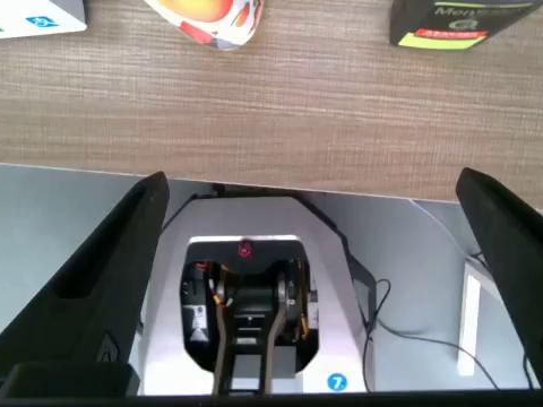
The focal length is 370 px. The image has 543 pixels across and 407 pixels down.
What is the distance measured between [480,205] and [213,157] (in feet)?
0.781

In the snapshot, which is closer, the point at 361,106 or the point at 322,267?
the point at 361,106

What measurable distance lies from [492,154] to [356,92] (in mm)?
118

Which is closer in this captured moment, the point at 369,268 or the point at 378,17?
the point at 378,17

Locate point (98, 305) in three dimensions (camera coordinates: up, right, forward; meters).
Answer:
(-0.021, -0.036, 0.077)

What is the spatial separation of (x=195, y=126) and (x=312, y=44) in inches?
4.59

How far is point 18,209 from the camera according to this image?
1163 mm

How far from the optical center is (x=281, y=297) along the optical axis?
2.660ft

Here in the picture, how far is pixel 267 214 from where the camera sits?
2.703ft

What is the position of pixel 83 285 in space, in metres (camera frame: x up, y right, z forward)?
(-0.018, -0.042, 0.084)

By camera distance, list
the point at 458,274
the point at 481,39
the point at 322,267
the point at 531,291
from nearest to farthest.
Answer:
the point at 531,291 < the point at 481,39 < the point at 322,267 < the point at 458,274

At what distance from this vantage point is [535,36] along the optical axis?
0.897 ft

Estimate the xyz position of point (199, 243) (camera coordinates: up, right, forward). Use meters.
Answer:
(-0.086, -0.153, 0.800)

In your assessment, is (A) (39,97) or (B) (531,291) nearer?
(B) (531,291)

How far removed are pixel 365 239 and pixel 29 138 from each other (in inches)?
35.16

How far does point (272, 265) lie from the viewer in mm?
800

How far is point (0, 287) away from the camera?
119.5cm

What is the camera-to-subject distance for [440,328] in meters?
1.068

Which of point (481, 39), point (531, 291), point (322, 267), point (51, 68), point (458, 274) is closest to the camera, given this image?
point (531, 291)

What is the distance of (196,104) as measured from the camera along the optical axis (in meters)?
0.312

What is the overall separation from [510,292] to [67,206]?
125.3 cm

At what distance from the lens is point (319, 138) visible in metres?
0.301

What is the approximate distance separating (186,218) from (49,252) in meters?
0.604
